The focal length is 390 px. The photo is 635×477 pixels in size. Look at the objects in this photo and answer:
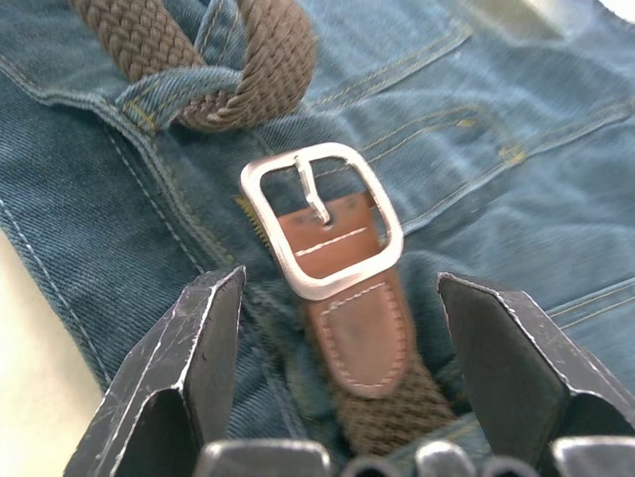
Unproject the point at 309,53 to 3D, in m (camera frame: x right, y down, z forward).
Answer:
(-0.003, -0.062, 0.131)

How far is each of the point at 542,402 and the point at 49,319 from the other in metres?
0.122

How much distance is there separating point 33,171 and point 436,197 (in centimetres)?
14.5

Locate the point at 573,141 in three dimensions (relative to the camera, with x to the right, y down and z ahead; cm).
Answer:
(14.7, -5.5, 22.0)

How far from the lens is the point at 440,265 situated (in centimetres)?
14.4

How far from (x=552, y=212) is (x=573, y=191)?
0.027 metres

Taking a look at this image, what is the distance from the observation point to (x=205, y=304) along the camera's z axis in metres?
0.078

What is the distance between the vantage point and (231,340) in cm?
9.7

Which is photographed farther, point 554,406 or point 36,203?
point 36,203

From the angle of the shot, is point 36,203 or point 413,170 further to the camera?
point 413,170

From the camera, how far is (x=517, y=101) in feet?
0.726

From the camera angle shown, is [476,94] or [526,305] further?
[476,94]

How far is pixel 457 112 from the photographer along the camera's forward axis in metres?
0.197

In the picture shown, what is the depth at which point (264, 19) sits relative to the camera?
0.117 m

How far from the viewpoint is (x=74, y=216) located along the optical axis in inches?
4.62

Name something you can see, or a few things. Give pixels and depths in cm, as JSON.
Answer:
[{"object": "buckle", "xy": [320, 219], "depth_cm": 12.2}]

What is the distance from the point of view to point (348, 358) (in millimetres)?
109

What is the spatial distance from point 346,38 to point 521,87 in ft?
0.374
